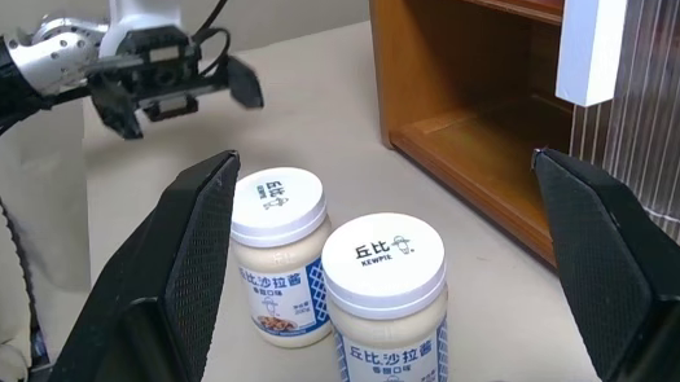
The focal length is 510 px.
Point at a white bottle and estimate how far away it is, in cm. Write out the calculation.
Position in the image: (385, 271)
Edge pixels: (329, 308), (445, 299)
Apparent size = sqrt((445 - 329)^2 + (308 - 299)^2) = 116 px
True size: about 5.1 cm
Distance = focal length * true size / apparent size = 510 * 5.1 / 116 = 22.4 cm
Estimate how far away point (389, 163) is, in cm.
45.9
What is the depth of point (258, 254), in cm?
26.2
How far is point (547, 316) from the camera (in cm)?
29.5
